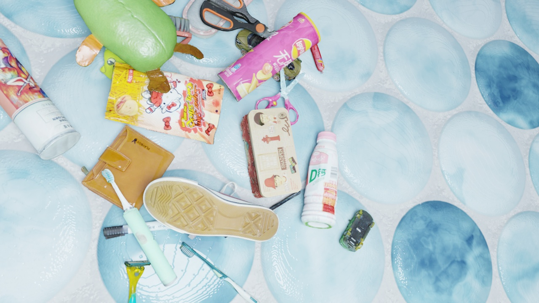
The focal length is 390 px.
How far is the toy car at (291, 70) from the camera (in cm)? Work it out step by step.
Edge pixels: (235, 38), (298, 74)
Real size parallel to the image plane ≈ 15.7 cm
Apparent size = √((298 − 235)² + (74 − 38)²) = 73 px
Depth = focal length × real size ÷ apparent size = 390 × 15.7 ÷ 73 = 83.9 cm
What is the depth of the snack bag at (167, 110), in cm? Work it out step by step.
Edge pixels: (110, 87), (220, 113)
Real size parallel to the image plane ≈ 21.3 cm
Apparent size = √((220 − 110)² + (113 − 87)²) = 113 px
Depth = focal length × real size ÷ apparent size = 390 × 21.3 ÷ 113 = 73.5 cm
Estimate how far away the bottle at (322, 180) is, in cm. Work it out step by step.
Edge pixels: (323, 131), (317, 228)
Real size parallel to the image plane ≈ 19.7 cm
Apparent size = √((323 − 317)² + (228 − 131)²) = 97 px
Depth = focal length × real size ÷ apparent size = 390 × 19.7 ÷ 97 = 79.2 cm
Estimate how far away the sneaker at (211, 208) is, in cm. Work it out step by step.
Edge pixels: (144, 190), (272, 237)
Real size parallel to the image plane ≈ 24.2 cm
Apparent size = √((272 − 144)² + (237 − 190)²) = 136 px
Depth = focal length × real size ÷ apparent size = 390 × 24.2 ÷ 136 = 69.4 cm
